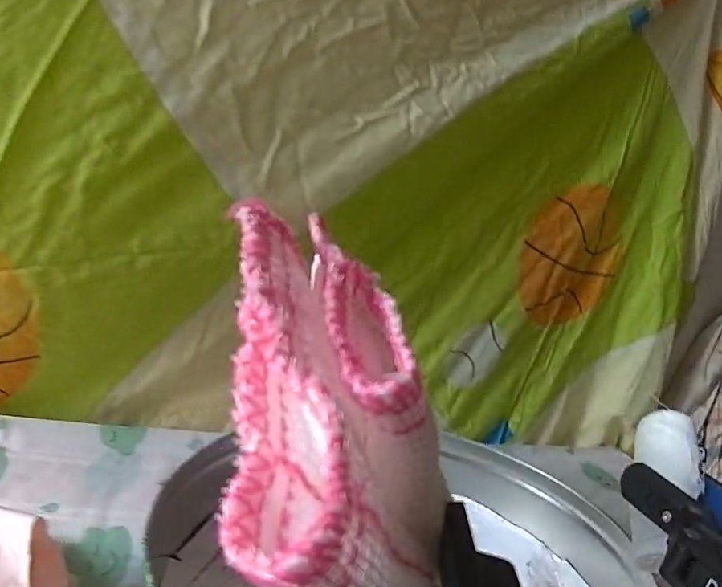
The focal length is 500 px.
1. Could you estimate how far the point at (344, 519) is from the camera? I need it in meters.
About 0.058 m.
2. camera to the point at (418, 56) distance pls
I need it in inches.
About 14.2 in.
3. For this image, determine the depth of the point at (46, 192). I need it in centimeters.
About 28.5 cm.
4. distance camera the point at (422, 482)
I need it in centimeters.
About 8.8 cm.
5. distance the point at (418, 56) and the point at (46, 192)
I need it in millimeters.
About 289 mm.
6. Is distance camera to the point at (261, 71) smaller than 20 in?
Yes.
